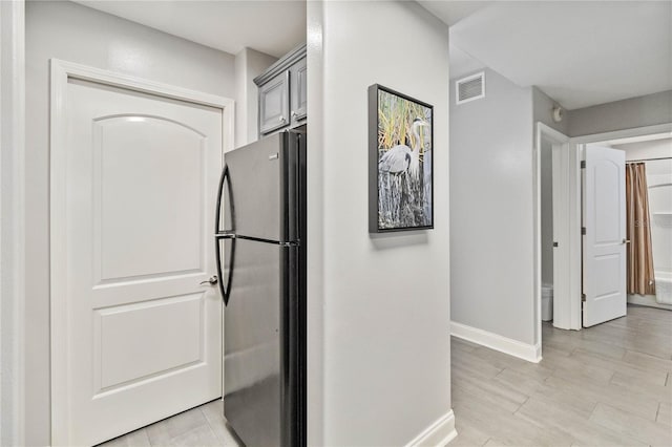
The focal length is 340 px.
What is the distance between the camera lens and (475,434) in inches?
78.6

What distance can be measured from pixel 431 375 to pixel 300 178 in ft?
4.28

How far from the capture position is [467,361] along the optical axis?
9.81 ft

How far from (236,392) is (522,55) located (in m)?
3.02

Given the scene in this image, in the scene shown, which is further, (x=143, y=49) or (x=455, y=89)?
(x=455, y=89)

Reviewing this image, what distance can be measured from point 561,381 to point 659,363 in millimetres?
1087

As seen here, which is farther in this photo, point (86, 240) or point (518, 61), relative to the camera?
point (518, 61)

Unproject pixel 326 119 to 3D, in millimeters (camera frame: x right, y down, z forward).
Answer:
(-40, -423, 1366)

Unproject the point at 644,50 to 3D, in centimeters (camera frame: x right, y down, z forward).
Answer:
(230, -129, 252)

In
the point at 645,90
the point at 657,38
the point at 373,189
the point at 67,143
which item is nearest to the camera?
the point at 373,189

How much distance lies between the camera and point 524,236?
304 cm

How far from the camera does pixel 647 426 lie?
208 centimetres

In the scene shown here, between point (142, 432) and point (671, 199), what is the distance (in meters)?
6.61

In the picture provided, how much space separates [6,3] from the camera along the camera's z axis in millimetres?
469

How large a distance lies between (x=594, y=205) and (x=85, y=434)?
195 inches

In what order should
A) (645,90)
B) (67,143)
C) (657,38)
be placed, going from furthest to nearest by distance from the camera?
(645,90)
(657,38)
(67,143)

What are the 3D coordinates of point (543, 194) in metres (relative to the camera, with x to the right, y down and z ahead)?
(2.90, -0.40, 4.72)

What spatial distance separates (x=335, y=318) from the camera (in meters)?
1.40

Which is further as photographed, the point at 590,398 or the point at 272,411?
the point at 590,398

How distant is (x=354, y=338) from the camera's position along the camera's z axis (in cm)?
148

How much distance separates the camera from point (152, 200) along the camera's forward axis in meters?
2.10

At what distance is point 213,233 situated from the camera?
235 centimetres

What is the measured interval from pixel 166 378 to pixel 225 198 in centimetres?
122
